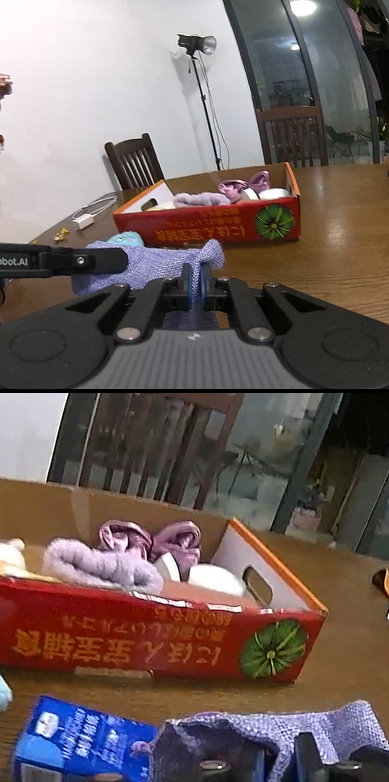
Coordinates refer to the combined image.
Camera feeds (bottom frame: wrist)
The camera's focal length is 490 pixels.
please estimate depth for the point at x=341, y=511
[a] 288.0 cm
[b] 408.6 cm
a
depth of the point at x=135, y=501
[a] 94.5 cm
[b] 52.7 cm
b
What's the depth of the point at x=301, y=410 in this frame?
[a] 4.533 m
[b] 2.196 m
b
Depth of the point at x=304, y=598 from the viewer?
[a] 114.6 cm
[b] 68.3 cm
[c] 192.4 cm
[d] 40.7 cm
d
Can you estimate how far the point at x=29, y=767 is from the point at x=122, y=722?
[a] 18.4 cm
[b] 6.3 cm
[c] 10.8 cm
b
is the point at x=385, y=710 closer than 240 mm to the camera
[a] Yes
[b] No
b
